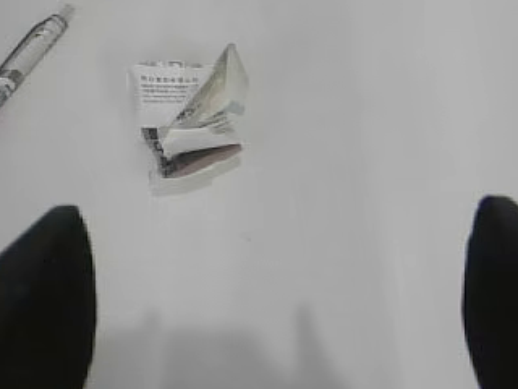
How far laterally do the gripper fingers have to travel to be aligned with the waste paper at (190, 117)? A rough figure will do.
left 4 centimetres
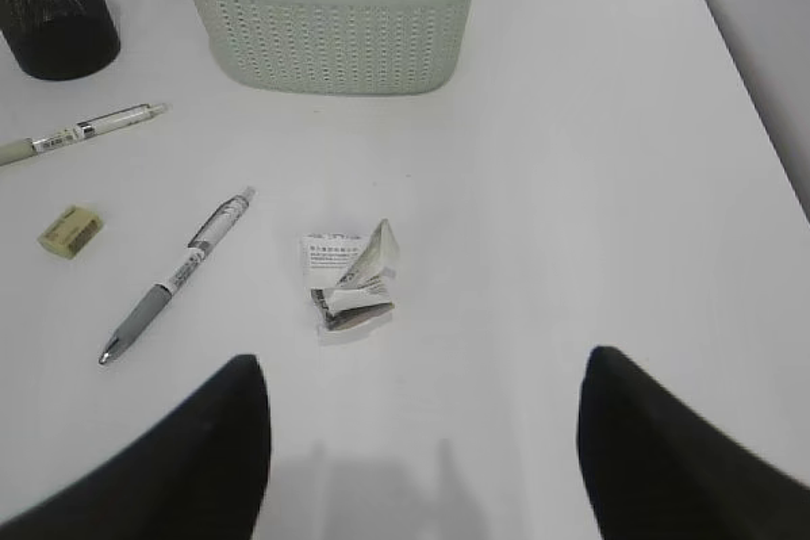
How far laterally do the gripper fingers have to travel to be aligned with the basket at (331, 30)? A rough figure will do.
left 6 centimetres
